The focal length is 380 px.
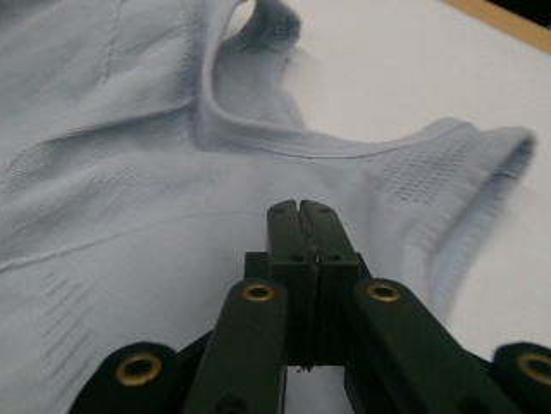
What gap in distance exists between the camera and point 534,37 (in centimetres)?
37.4

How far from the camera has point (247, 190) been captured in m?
0.178

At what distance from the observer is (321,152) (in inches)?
7.76

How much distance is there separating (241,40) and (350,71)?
0.271ft

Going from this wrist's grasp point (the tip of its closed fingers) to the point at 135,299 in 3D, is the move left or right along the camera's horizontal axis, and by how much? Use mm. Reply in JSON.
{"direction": "left", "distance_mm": 56}

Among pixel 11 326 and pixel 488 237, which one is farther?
pixel 488 237

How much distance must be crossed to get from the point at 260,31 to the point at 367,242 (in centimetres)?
16.0

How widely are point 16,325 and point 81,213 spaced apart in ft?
0.183

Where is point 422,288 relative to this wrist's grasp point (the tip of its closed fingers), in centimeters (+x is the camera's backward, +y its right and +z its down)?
(-5.4, 5.9, 3.0)

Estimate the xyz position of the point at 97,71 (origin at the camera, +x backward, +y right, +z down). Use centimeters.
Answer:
(-19.5, -9.5, -7.2)

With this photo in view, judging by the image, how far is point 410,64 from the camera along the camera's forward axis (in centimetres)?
28.7

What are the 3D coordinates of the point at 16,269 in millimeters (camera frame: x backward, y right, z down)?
(-132, -94, 23)

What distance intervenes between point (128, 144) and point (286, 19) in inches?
5.30

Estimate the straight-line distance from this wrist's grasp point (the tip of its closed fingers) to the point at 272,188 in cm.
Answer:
7.0

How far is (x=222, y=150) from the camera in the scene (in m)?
0.193

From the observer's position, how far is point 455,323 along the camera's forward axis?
16.7 centimetres

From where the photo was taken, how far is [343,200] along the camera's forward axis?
182mm

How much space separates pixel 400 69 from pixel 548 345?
202 mm

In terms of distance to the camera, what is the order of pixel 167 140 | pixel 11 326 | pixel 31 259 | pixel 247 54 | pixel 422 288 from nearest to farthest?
pixel 11 326 < pixel 31 259 < pixel 422 288 < pixel 167 140 < pixel 247 54

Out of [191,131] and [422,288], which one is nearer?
[422,288]

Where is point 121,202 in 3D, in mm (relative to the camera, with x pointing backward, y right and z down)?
(-165, -69, -2)

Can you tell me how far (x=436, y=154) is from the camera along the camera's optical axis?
0.195 meters

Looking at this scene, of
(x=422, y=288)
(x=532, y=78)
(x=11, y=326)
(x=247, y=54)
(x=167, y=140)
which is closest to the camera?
(x=11, y=326)

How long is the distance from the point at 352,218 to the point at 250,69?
122 mm

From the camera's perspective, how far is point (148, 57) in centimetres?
19.6

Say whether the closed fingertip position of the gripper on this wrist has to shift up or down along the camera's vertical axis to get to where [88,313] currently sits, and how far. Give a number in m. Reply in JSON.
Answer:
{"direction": "down", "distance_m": 0.029}

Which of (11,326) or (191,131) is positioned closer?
(11,326)
